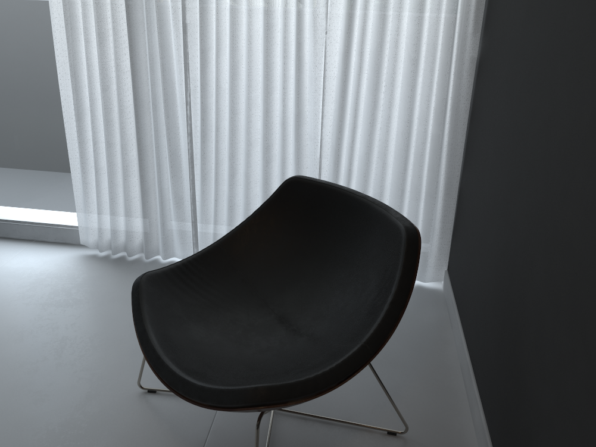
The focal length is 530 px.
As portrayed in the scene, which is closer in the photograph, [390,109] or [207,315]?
[207,315]

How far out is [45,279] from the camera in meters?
2.52

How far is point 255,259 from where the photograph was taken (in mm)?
1924

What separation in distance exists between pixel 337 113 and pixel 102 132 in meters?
1.14

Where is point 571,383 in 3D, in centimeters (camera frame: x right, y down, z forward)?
(54, 32, 107)

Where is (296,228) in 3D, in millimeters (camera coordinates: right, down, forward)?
(-7, 19, 1927)

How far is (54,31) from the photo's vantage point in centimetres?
227

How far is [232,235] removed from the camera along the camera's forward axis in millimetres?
1932

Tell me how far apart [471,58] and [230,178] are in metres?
1.17

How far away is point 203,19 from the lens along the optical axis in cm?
213

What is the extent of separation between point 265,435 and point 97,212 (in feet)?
4.76

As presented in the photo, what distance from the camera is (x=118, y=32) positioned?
2.24 metres

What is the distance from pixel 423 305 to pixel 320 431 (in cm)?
87

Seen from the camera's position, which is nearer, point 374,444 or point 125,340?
point 374,444

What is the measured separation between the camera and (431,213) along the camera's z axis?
2383 millimetres

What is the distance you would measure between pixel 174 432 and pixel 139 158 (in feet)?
4.09

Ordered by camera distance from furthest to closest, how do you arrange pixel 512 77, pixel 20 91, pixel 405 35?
1. pixel 20 91
2. pixel 405 35
3. pixel 512 77

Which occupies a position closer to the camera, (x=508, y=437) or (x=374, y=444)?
(x=508, y=437)

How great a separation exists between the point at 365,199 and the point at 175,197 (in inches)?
43.9

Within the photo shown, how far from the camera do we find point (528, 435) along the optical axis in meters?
1.31

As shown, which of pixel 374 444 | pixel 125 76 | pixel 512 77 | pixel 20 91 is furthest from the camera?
pixel 20 91

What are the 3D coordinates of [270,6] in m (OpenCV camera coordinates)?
(-0.11, -0.89, 2.08)

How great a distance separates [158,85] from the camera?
2.34 meters
